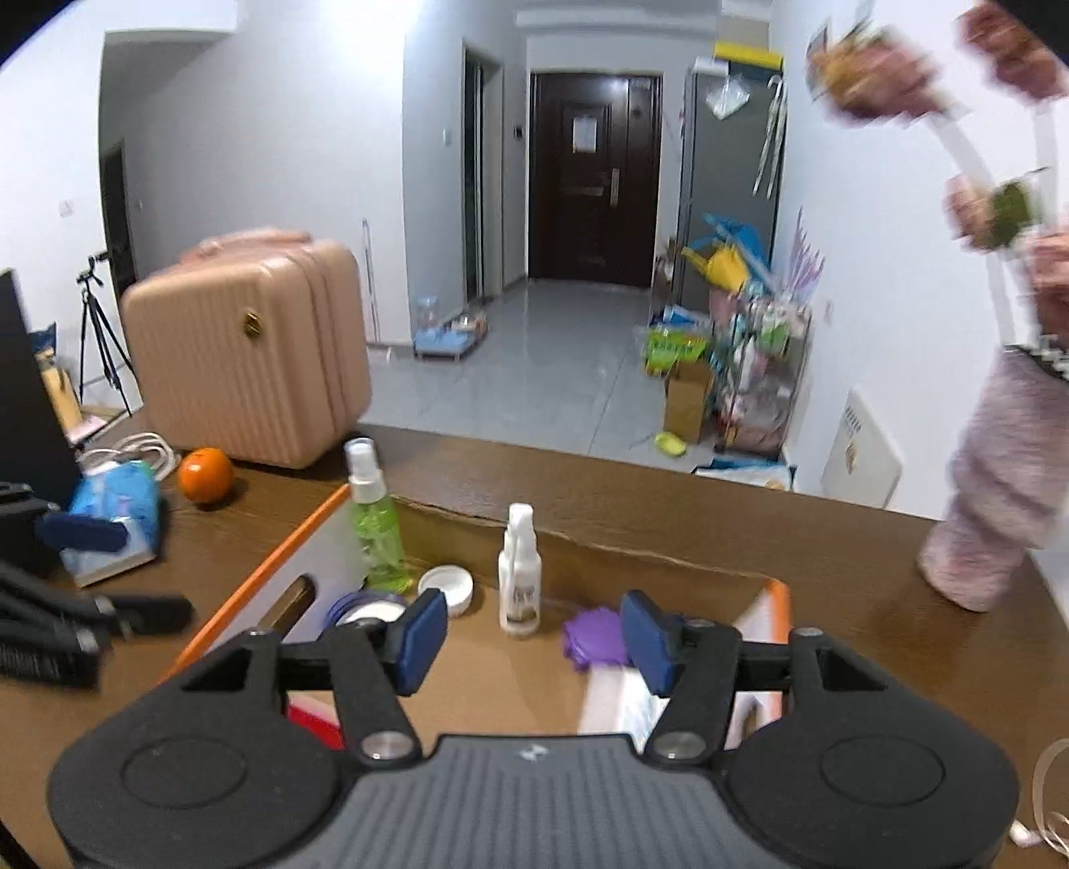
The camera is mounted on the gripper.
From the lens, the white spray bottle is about 12 in away.
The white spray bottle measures 1 in across.
